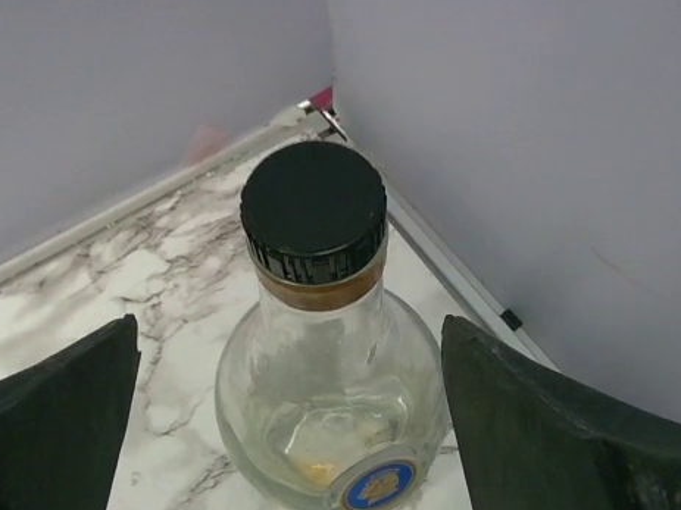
Prompt: If someone said the black cap located at (314, 203) is nearer the camera than the bottle located at (330, 400), would they be wrong or right? Return JSON.
Response: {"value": "right"}

Prompt: If a second camera were placed far out along the first camera's view direction, facing back at it, which object would it see as closer, the bottle located at (330, 400) or the black cap located at (314, 203)? Return JSON.
Response: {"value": "the bottle"}

Prompt: If this picture were rotated 90 degrees clockwise, which of the black cap located at (314, 203) or the bottle located at (330, 400) would be further left? Return JSON.
Response: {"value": "the bottle"}

